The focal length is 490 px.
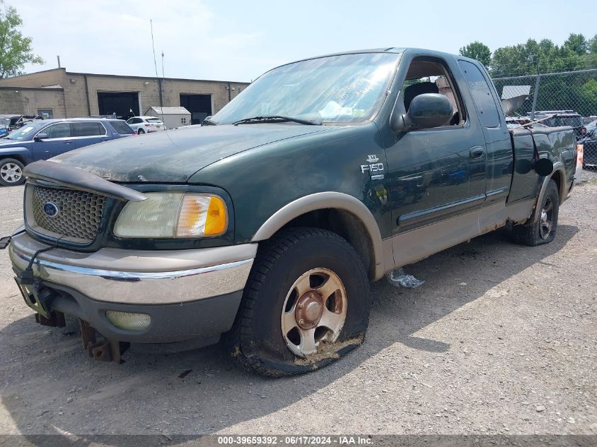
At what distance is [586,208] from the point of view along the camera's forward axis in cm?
782

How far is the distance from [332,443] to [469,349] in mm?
1299

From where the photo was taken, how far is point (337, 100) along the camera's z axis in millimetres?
3361

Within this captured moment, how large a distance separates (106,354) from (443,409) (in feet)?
5.79

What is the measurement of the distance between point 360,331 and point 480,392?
771 millimetres

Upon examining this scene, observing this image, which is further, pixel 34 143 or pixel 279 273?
pixel 34 143

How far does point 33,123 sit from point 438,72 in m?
12.2

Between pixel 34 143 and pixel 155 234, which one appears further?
pixel 34 143

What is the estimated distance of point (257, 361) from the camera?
256cm

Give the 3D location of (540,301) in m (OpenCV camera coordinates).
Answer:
(1.94, 0.62, 3.90)

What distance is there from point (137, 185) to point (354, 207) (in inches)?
47.9

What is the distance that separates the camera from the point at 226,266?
2301mm

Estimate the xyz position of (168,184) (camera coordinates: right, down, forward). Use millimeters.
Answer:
(-614, -184, 2297)

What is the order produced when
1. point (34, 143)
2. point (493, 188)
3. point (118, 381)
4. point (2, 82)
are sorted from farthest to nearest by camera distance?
point (2, 82) > point (34, 143) > point (493, 188) > point (118, 381)

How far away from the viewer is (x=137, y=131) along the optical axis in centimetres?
2619

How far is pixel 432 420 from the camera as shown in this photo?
237 cm

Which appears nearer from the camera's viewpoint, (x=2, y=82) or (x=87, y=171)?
(x=87, y=171)

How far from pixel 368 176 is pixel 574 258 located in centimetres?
325

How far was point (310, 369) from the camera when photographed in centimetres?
275

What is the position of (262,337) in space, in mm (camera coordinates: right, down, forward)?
(-189, 594, 2518)

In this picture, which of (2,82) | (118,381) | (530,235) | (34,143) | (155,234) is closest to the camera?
(155,234)

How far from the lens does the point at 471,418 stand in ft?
7.82

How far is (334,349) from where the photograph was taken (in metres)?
2.90
